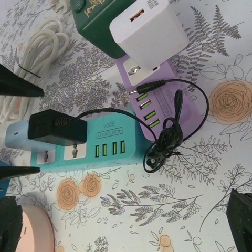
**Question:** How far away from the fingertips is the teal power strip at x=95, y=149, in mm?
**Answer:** 142

